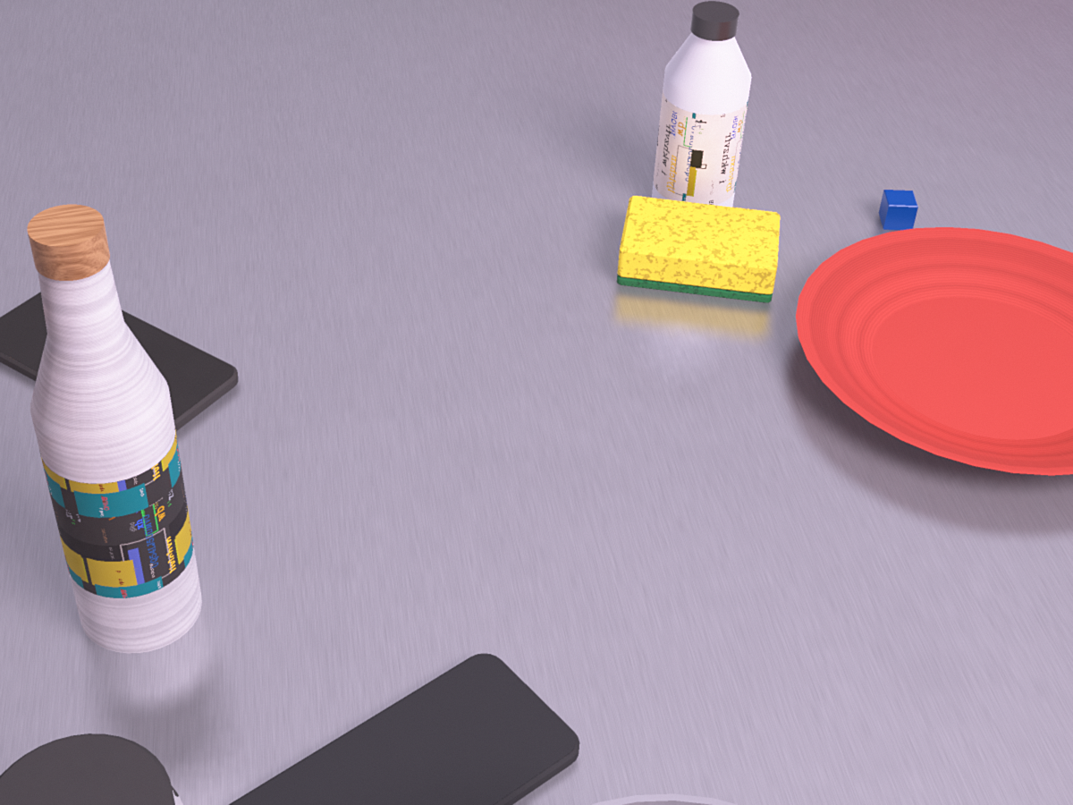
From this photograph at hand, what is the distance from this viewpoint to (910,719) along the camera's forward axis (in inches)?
28.62

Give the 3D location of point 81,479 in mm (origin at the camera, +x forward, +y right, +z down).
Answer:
(663, -199, 34)

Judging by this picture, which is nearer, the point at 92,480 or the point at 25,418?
the point at 92,480

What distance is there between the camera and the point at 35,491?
2.693 ft

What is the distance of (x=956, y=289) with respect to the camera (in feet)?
3.23

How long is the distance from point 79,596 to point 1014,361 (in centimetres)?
56.7

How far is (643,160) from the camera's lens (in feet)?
3.61

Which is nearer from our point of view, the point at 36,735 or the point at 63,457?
the point at 63,457

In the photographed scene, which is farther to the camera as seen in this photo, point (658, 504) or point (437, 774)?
point (658, 504)

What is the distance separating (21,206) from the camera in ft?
3.37

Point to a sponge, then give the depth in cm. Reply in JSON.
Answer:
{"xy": [699, 249], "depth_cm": 96.8}

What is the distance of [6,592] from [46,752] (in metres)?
0.25

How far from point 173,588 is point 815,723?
1.031ft

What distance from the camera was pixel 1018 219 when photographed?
3.481ft

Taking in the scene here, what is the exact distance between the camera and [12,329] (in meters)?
0.91

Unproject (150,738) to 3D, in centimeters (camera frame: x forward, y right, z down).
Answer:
(70.2, -17.9, 15.6)

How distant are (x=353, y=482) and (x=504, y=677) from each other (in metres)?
0.16

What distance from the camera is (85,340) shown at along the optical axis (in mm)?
630
